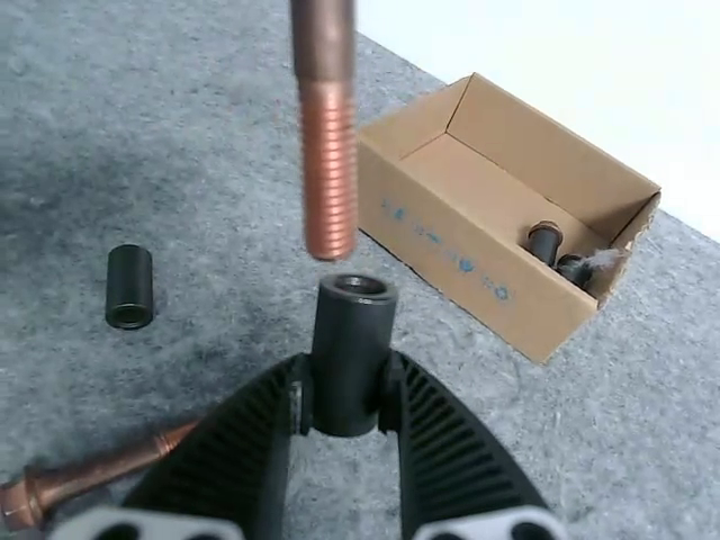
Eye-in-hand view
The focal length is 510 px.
Input: How long is the spare sleeve near [129, 287] in reality? Answer in centimetres.
Output: It's about 3.9 cm long.
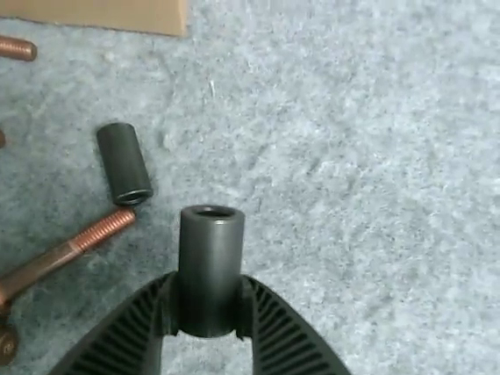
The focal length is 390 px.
Input: How long is the black sleeve in reality? Answer in centimetres.
Output: It's about 4.0 cm long.
